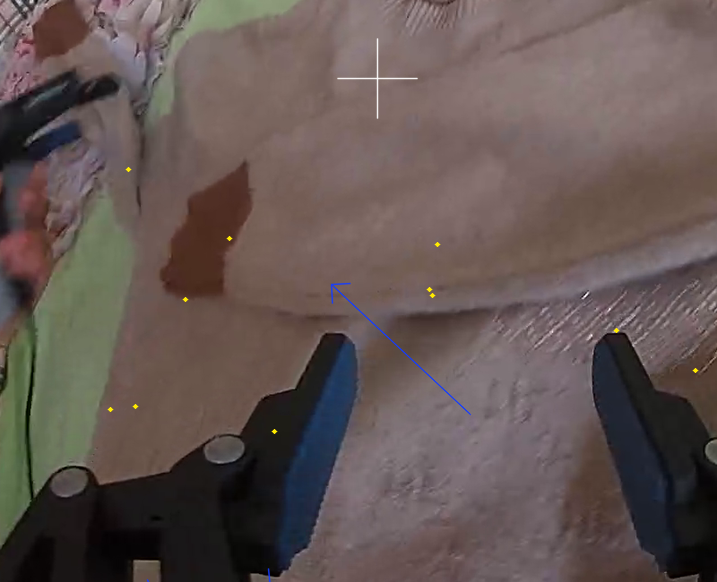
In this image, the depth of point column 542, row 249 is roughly 171mm.
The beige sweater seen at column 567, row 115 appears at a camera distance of 188mm.
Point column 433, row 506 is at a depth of 183mm.
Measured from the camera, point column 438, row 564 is 172mm away.
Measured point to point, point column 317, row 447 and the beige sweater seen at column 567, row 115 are 155mm apart.
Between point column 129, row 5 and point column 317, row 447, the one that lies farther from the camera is point column 129, row 5.
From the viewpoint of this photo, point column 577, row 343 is 164mm away.
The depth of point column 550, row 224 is 174mm.
